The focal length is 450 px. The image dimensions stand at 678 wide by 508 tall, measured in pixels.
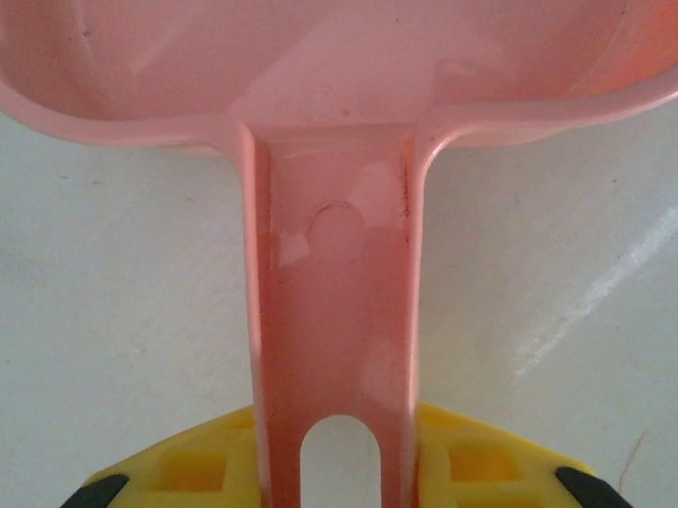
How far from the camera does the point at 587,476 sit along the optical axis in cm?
6.7

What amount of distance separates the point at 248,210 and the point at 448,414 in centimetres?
5.3

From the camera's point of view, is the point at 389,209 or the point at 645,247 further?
the point at 645,247

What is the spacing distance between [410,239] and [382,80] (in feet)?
0.16

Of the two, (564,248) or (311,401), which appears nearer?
(311,401)

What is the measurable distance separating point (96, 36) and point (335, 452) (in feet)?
0.39

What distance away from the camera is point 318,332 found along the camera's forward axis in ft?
0.25

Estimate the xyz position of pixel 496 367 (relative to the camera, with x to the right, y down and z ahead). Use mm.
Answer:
(38, 28, 108)

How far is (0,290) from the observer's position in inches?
4.90

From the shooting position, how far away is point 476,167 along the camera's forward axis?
103 mm

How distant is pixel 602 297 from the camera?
0.336 feet

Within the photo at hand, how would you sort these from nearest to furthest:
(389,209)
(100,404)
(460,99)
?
(389,209) → (460,99) → (100,404)

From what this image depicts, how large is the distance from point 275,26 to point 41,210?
0.08 m

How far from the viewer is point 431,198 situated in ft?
0.34

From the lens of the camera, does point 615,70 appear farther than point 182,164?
No

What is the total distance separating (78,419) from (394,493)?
101mm

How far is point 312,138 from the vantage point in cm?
7.4

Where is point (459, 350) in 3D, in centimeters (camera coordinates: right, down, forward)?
(2.9, 2.4, 10.9)

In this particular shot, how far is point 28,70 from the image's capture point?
3.28 inches

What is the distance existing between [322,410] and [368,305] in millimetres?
20

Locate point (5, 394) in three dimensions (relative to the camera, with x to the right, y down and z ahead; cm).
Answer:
(-9.9, 4.2, 12.9)

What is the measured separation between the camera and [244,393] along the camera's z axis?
4.65 inches

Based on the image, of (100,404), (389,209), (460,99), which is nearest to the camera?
(389,209)
